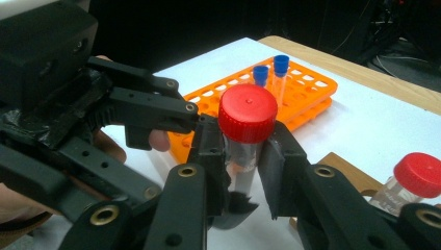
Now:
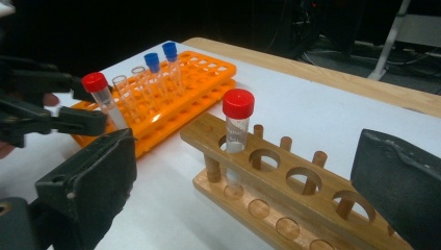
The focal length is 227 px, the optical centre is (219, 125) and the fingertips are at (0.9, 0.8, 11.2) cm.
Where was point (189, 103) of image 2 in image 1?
[286, 122]
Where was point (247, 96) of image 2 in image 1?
[439, 168]
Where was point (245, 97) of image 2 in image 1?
[437, 170]
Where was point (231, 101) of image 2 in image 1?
[415, 170]
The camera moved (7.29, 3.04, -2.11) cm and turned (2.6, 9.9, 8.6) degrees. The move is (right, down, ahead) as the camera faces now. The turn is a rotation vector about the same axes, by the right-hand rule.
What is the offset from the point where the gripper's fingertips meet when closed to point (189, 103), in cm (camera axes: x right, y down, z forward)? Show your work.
Match in image 1: (286, 122)
Lens distortion: small
Without the rotation = (286, 122) rotated by (-2.6, -9.9, -8.6) degrees = (245, 125)
Shift in x = 245 - 189 = 56 px
Pixels from centre = 245 - 219 = 26 px
Depth = (focal length · move right - pixels from centre · move ahead) / shift = (227 · 7.29 - 26 · (-2.11)) / 56 = (1654.83 - (-54.86)) / 56 = 1709.69 / 56 = 30.5 cm
Right of the camera = (x - centre x) · depth / focal length = (189 - 219) · 30.5 / 227 = -4.0 cm
Down from the camera = (y - centre y) · depth / focal length = (103 - 125) · 30.5 / 227 = -3.0 cm
From the fingertips = (right, down, depth) - fingertips = (-4.0, -3.0, 30.5) - (0.9, 0.8, 11.2) = (-4.9, -3.8, 19.3) cm
Between the fingers? no
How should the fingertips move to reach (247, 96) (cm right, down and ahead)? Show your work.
Match in image 1: (439, 168)
Lens distortion: small
Without the rotation = (439, 168) rotated by (-2.6, -9.9, -8.6) degrees = (378, 146)
Shift in x = 378 - 247 = 131 px
Pixels from centre = 378 - 219 = 159 px
Depth = (focal length · move right - pixels from centre · move ahead) / shift = (227 · 7.29 - 159 · (-2.11)) / 131 = (1654.83 - (-335.49)) / 131 = 1990.32 / 131 = 15.2 cm
Right of the camera = (x - centre x) · depth / focal length = (247 - 219) · 15.2 / 227 = 1.9 cm
Down from the camera = (y - centre y) · depth / focal length = (96 - 125) · 15.2 / 227 = -1.9 cm
From the fingertips = (right, down, depth) - fingertips = (1.9, -1.9, 15.2) - (0.9, 0.8, 11.2) = (1.0, -2.7, 4.0) cm
Between the fingers? no
